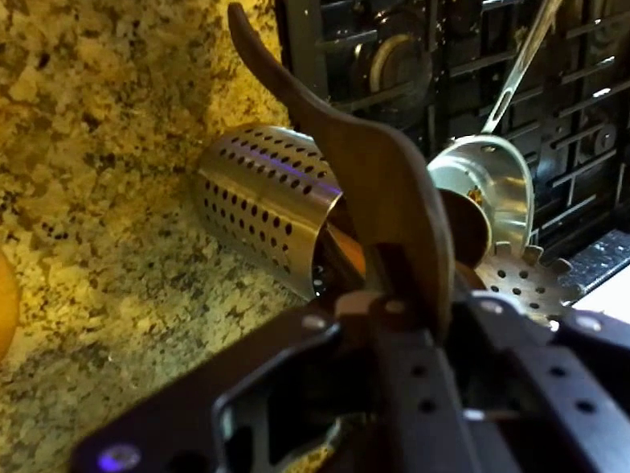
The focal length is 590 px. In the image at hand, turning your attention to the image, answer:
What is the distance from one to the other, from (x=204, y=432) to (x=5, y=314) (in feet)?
1.385

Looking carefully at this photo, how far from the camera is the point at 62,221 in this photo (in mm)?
464

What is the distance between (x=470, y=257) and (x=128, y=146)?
0.282 meters

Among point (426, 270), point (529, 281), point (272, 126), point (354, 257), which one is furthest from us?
point (272, 126)

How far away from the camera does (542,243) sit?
90.8cm

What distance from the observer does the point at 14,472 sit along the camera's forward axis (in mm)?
503

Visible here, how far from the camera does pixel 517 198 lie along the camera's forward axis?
71.8cm

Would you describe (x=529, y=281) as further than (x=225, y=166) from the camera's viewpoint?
No

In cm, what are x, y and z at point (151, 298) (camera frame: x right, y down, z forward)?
(-14.9, 5.6, 53.4)

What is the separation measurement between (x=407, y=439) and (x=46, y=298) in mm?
457

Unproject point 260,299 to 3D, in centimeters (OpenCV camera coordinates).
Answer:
(-5.7, 6.6, 61.6)

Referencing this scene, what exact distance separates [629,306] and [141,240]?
2.201 ft

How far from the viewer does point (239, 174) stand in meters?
0.469

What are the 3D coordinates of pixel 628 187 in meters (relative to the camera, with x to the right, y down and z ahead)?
(0.541, -0.085, 1.028)

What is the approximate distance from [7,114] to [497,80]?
0.552 metres

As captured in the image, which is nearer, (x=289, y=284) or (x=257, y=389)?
(x=257, y=389)

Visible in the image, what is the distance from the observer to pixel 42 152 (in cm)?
43.9

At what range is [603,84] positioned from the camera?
876 millimetres

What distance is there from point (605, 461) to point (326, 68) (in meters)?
0.512

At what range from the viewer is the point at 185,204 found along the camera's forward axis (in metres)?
0.527

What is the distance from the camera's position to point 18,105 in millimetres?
420

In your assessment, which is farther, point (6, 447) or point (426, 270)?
point (6, 447)

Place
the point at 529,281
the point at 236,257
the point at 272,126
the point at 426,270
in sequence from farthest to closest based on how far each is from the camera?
the point at 236,257 > the point at 272,126 > the point at 529,281 > the point at 426,270
